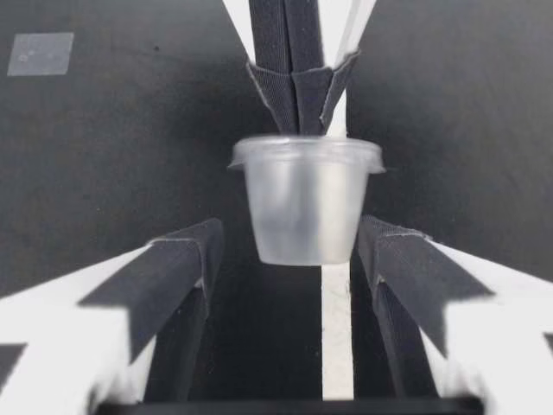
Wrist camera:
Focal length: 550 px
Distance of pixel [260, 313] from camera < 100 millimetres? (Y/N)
N
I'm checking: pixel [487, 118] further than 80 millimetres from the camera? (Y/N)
Y
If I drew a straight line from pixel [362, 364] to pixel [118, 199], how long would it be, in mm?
96
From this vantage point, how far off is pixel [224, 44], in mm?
205
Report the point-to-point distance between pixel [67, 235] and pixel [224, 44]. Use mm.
88
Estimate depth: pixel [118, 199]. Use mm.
185
